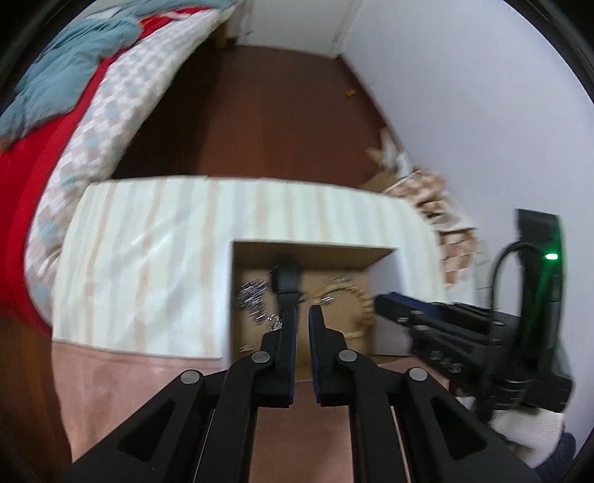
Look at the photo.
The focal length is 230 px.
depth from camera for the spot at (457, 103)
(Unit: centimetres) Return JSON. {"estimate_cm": 62.9}
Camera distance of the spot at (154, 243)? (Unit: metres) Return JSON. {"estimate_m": 0.229}
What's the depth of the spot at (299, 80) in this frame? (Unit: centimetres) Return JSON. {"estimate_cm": 120.8}
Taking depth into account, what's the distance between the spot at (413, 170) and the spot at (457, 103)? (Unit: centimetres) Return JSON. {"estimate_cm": 40.2}
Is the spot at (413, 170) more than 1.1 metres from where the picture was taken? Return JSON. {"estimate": false}
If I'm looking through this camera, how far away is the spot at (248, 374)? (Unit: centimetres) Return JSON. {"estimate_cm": 6.4}
